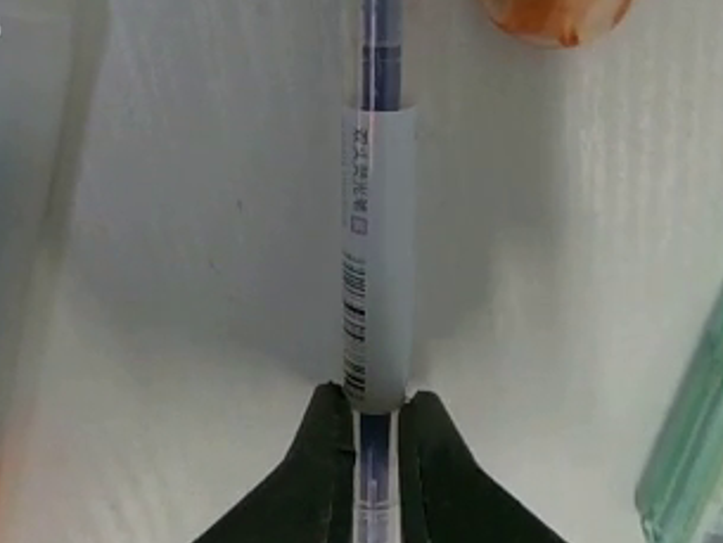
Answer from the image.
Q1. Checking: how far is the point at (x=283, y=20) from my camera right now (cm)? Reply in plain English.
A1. Along the camera's viewing axis, the point at (x=283, y=20) is 12.5 centimeters out.

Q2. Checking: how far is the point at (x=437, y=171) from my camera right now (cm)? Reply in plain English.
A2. Along the camera's viewing axis, the point at (x=437, y=171) is 13.7 centimeters out.

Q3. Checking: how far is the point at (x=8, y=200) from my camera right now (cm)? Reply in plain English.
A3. Along the camera's viewing axis, the point at (x=8, y=200) is 13.0 centimeters out.

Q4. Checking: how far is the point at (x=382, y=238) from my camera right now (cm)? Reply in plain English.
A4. Along the camera's viewing axis, the point at (x=382, y=238) is 13.2 centimeters out.

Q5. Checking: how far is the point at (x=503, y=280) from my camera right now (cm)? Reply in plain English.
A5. Along the camera's viewing axis, the point at (x=503, y=280) is 14.7 centimeters out.

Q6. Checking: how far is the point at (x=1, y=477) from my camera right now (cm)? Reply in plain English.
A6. Along the camera's viewing axis, the point at (x=1, y=477) is 16.4 centimeters out.

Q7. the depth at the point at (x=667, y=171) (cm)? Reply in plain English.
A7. The distance from the camera to the point at (x=667, y=171) is 13.8 centimeters.

